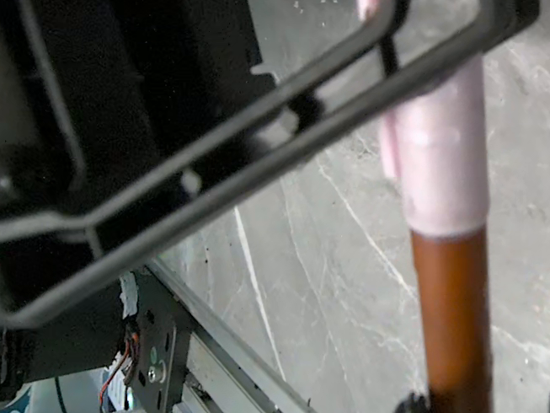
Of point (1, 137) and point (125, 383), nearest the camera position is point (1, 137).
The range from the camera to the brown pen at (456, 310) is 83 millimeters.
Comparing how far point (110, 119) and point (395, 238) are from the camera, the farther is point (395, 238).
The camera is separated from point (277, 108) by 77 millimeters.
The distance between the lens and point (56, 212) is 94 millimeters.
